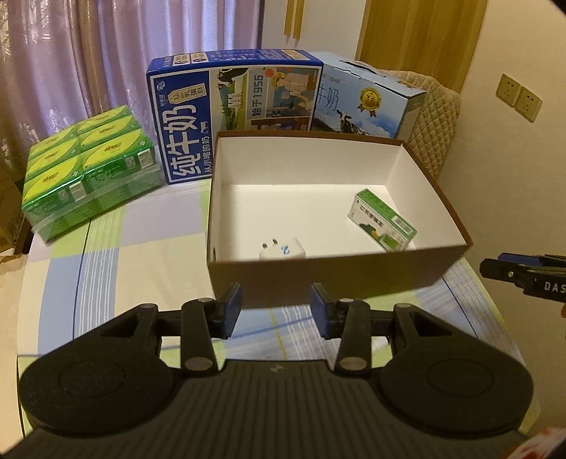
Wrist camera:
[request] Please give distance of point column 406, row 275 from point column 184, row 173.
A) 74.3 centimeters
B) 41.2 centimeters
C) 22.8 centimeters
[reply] B
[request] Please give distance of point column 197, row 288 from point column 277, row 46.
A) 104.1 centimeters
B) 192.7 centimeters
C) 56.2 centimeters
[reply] A
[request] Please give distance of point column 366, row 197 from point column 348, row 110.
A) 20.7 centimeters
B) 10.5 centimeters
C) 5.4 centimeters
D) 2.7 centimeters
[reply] A
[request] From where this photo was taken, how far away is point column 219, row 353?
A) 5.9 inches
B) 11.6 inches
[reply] B
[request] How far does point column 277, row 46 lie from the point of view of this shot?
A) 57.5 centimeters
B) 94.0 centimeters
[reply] B
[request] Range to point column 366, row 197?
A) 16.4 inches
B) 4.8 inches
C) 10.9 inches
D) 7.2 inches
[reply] A
